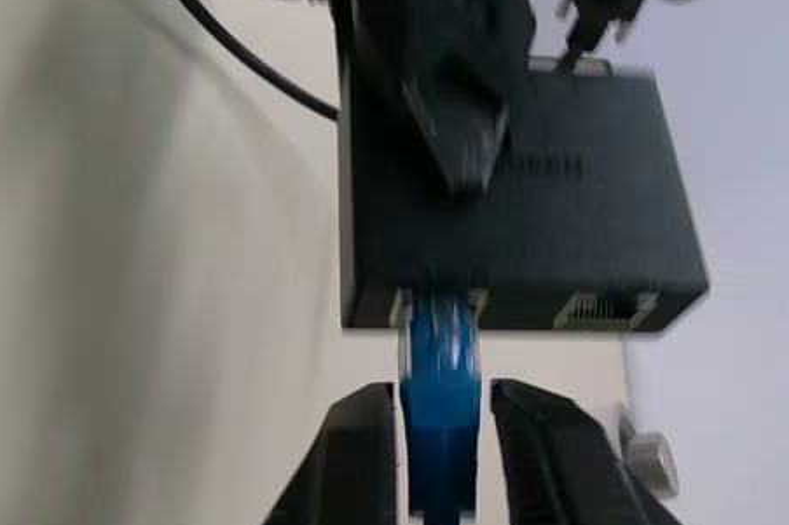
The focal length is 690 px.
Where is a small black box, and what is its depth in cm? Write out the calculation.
Position in the image: (580, 241)
Edges: (341, 194), (687, 199)
Size in the image = √((687 − 341)² + (199 − 194)²) = 346 px
Real size ≈ 5.8 cm
Distance = focal length × real size ÷ size in the image = 690 × 5.8 ÷ 346 = 11.6 cm
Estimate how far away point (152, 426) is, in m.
0.207
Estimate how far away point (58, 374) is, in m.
0.184
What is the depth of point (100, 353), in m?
0.198
